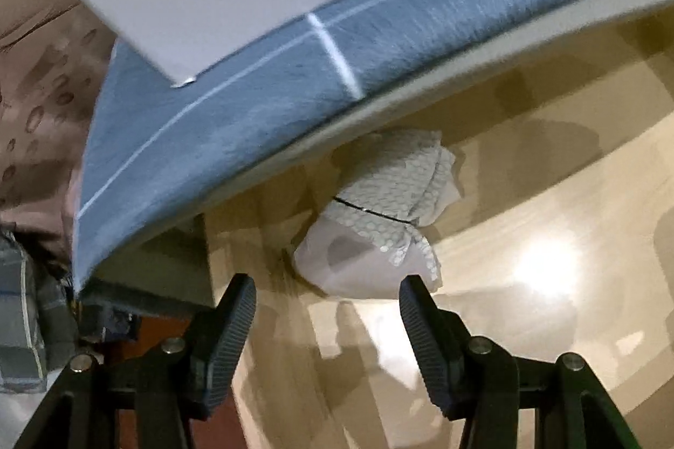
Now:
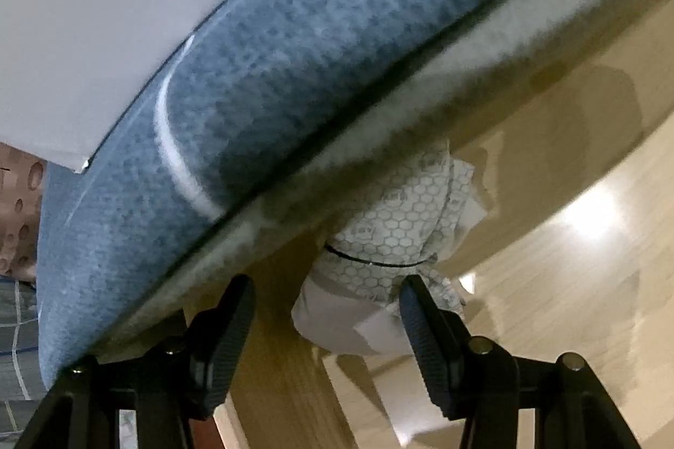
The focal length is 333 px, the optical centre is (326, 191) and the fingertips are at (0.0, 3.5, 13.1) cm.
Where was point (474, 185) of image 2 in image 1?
[453, 173]
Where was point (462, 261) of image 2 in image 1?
[439, 229]
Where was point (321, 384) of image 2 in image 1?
[311, 333]
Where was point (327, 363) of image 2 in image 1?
[312, 312]
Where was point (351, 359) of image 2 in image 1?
[335, 308]
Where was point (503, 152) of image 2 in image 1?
[477, 156]
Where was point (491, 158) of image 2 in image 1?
[467, 160]
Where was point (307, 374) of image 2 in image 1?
[296, 322]
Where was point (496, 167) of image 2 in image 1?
[470, 166]
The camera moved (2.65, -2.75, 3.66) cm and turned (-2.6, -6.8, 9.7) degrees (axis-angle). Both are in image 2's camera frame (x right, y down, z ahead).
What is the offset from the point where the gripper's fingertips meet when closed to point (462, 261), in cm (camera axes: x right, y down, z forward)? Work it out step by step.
Same point in image 1: (439, 229)
Lens distortion: small
With the camera's turn undone = (439, 229) rotated by (2.6, 6.8, -9.7) degrees = (488, 191)
Shift in y = 191 - 261 = -70 px
Pixels from centre = 191 - 191 = 0 px
Depth = (focal length · move down - pixels from centre · move ahead) / shift = (333 · (-2.75) - 0 · 3.66) / (-70) = (-915.75 - 0) / (-70) = -915.75 / (-70) = 13.1 cm
Right of the camera ≈ 5.8 cm
Down from the camera ≈ 3.0 cm
From the fingertips = (right, down, depth) - fingertips = (5.8, 3.0, 13.1) - (0.0, 3.5, 13.1) = (5.8, -0.5, 0.0) cm
Would closing now pinch that exact spot? no
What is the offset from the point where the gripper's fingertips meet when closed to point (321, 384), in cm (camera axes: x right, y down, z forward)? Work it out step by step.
Same point in image 1: (311, 333)
Lens distortion: too large to triangulate
Depth ≈ 14.4 cm
Right of the camera ≈ -0.3 cm
Down from the camera ≈ 9.5 cm
From the fingertips = (right, down, depth) - fingertips = (-0.3, 9.5, 14.4) - (0.0, 3.5, 13.1) = (-0.3, 6.0, 1.3) cm
Would closing now pinch that exact spot? no
